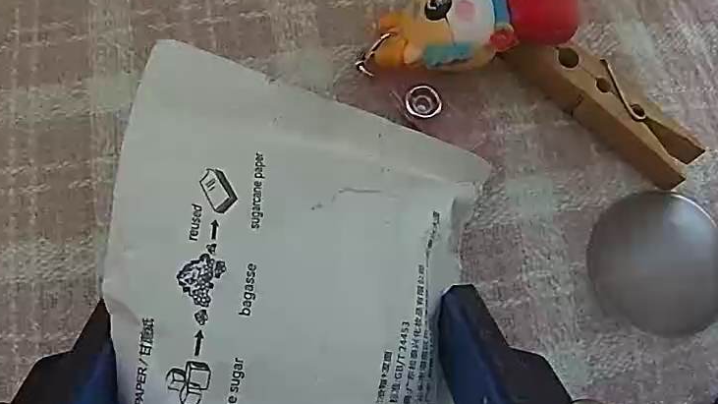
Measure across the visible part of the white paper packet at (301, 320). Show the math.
Physical size ≈ 5.9 cm
Edges: (109, 311), (437, 327)
Size in the image = √((437 - 109)² + (327 - 311)²) = 328 px
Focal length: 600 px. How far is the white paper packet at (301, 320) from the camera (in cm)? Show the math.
Depth = focal length × physical size / size in the image = 600 × 5.9 / 328 = 10.8 cm
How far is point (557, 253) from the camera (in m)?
0.126
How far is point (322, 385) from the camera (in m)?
0.098
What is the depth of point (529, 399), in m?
0.079
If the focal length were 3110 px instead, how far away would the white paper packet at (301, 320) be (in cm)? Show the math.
Depth = focal length × physical size / size in the image = 3110 × 5.9 / 328 = 55.9 cm
